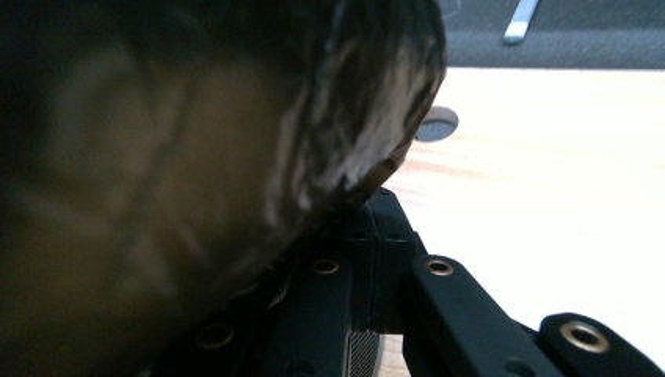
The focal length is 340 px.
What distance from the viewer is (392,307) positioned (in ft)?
0.26

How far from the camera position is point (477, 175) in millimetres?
281

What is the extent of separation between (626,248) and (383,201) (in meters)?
0.20

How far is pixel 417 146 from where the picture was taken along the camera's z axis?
0.32 m

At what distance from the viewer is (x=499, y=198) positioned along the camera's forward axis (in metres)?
0.26

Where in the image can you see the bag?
(195, 157)

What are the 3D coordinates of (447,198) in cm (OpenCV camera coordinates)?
(9.4, 0.9, 27.8)

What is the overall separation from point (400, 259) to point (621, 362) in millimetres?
41

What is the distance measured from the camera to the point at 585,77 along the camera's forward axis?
0.994 ft

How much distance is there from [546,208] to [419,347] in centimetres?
22.7

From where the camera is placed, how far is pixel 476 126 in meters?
0.31

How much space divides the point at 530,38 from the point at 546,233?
1309 mm

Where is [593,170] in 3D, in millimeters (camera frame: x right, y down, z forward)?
(195, -13, 252)

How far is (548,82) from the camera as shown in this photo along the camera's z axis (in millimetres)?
315

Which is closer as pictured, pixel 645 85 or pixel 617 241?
pixel 617 241

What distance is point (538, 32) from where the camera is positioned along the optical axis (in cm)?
125.6

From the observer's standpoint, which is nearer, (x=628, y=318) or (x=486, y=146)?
(x=628, y=318)

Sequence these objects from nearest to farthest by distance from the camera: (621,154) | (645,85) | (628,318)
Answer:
(628,318), (621,154), (645,85)
